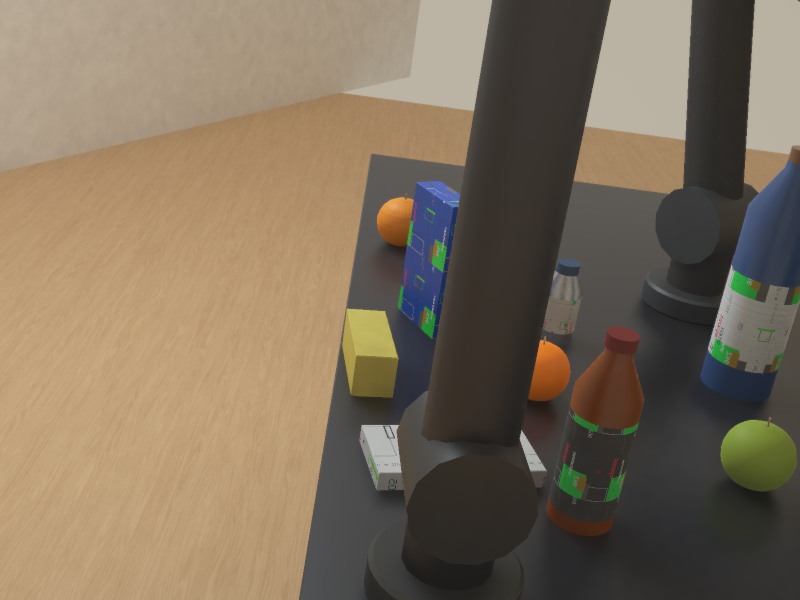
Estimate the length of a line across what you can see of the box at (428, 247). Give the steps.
True size ≈ 18.8 cm
Opposite edges: (417, 325), (439, 181)
Apparent size = √((439 - 417)² + (325 - 181)²) = 146 px
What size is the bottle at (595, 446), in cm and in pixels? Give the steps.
True size ≈ 20.2 cm
Opposite edges: (574, 533), (625, 328)
Apparent size = √((625 - 574)² + (533 - 328)²) = 211 px
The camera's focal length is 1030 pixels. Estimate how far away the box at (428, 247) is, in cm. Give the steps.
Distance from the camera = focal length · true size / apparent size = 1030 · 18.8 / 146 = 132.6 cm
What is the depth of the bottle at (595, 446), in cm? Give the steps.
Distance from the camera = focal length · true size / apparent size = 1030 · 20.2 / 211 = 98.6 cm
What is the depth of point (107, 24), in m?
4.00
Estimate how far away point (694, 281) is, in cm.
149.2
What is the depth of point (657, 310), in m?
1.51
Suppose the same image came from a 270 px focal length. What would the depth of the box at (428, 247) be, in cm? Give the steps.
Distance from the camera = focal length · true size / apparent size = 270 · 18.8 / 146 = 34.8 cm
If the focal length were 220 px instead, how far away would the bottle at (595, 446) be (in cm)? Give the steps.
Distance from the camera = focal length · true size / apparent size = 220 · 20.2 / 211 = 21.1 cm
